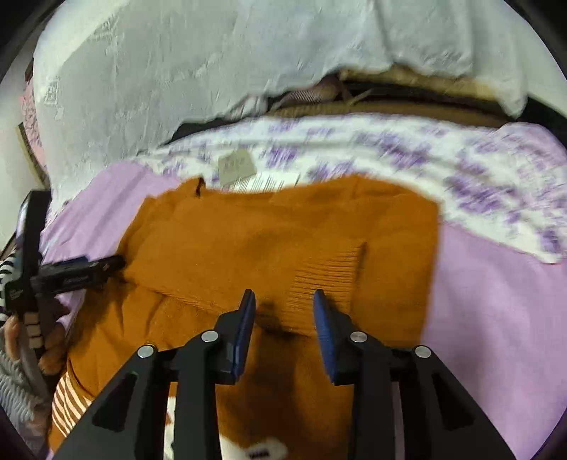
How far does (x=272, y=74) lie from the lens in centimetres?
38.0

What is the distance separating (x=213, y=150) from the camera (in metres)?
0.338

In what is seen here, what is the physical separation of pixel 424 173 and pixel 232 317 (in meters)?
0.222

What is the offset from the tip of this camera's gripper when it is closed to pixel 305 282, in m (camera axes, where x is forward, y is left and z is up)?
(0.004, -0.011, 0.011)

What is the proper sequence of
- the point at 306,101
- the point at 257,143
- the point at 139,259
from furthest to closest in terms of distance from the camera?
the point at 306,101, the point at 257,143, the point at 139,259

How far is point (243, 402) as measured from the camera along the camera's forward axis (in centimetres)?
9.5

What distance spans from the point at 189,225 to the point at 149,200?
0.128m

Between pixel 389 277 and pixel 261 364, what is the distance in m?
0.090

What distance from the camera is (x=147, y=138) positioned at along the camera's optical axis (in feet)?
1.810

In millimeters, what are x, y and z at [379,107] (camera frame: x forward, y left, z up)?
(378, -202, 291)

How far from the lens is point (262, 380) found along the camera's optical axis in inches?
4.07

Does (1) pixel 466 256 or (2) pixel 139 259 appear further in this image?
(2) pixel 139 259

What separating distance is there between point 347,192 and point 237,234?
0.094 metres

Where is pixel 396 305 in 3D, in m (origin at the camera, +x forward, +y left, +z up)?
(0.106, -0.061, -0.036)

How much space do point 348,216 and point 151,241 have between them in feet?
0.630

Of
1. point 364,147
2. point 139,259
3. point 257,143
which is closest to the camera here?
point 139,259

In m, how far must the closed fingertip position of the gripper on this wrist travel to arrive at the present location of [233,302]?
0.037

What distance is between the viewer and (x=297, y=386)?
97mm

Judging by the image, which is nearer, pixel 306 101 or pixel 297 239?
pixel 297 239

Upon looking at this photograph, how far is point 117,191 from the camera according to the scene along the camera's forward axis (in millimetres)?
370

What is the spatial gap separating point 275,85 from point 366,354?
0.515m

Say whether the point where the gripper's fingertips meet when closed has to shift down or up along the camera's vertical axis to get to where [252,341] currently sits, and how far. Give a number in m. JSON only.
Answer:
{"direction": "down", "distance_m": 0.024}

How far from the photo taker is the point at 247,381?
0.104 metres

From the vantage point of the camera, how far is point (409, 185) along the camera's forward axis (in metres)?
0.197

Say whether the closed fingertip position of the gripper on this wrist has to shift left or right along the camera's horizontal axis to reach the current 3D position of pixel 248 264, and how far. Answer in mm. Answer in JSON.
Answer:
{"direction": "left", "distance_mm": 28}

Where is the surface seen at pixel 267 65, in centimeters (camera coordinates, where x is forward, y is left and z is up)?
(36.6, 4.1, 38.9)

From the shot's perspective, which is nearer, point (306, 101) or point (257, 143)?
point (257, 143)
